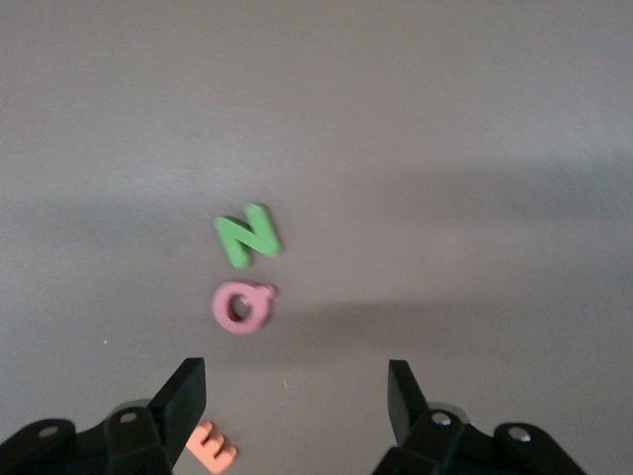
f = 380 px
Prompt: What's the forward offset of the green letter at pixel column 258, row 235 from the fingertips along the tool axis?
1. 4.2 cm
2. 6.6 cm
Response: 2

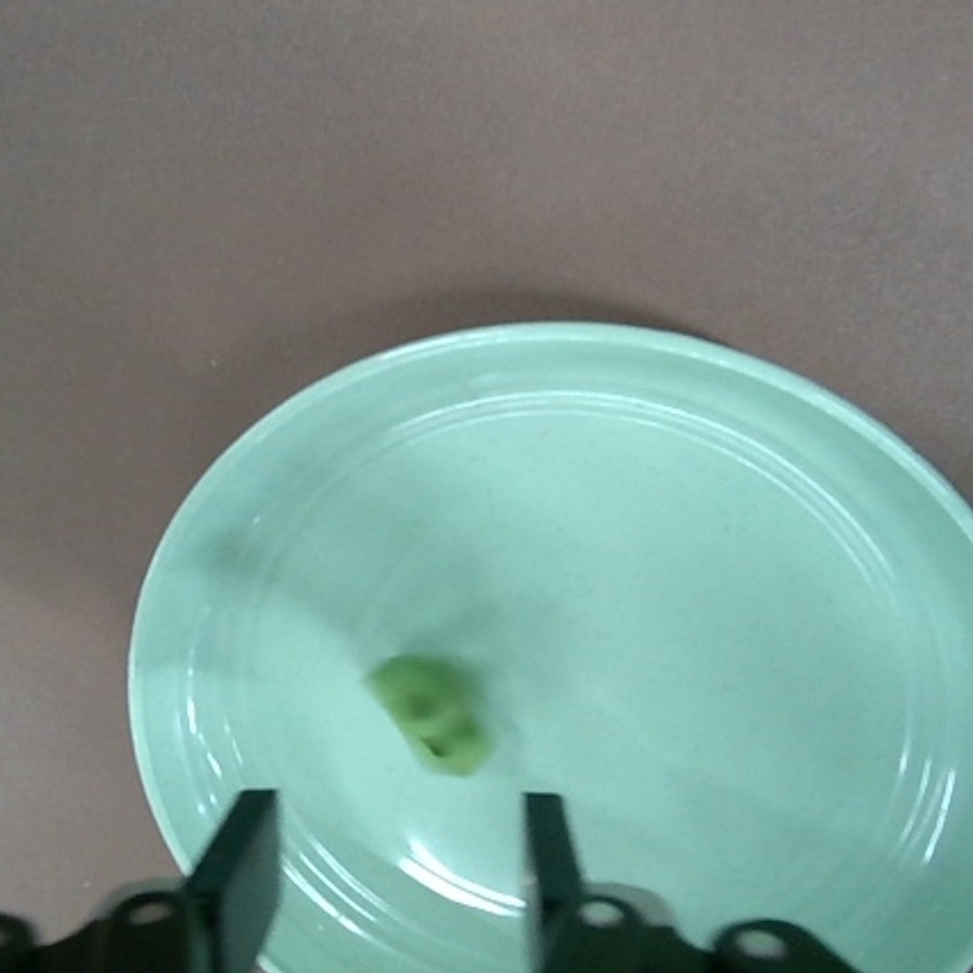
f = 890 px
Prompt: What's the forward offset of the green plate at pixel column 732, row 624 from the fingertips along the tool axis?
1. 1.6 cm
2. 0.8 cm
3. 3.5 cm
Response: 3

